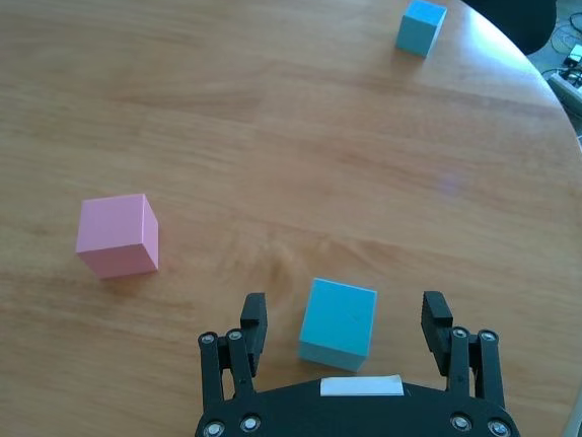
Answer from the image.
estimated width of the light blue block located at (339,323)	0.030 metres.
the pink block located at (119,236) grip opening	0.041 metres.
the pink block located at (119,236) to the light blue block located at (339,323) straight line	0.112 metres.
